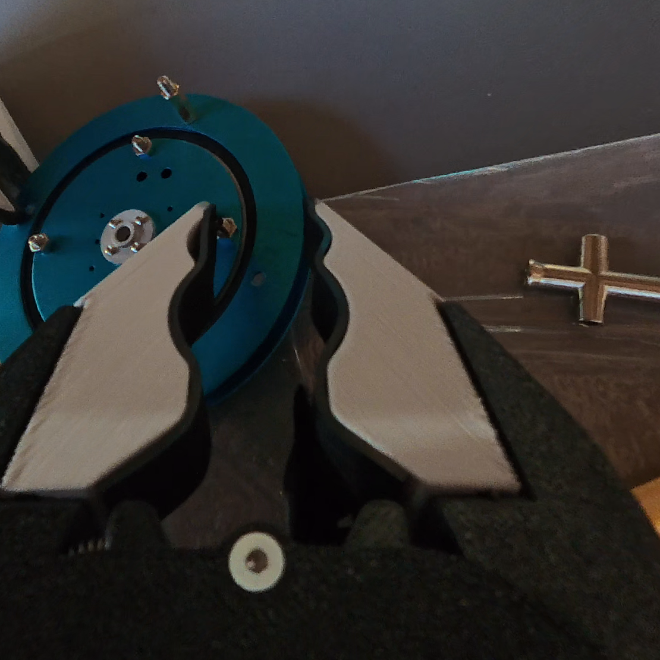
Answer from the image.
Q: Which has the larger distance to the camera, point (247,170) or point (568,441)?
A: point (247,170)
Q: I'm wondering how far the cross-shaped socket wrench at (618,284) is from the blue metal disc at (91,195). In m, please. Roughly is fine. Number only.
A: 0.17
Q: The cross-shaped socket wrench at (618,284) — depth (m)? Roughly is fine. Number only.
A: 0.14
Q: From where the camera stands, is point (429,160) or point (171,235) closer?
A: point (171,235)
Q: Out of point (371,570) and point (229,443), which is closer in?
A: point (371,570)
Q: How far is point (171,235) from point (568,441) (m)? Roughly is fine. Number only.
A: 0.09
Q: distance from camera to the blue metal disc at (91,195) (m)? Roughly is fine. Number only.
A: 0.16
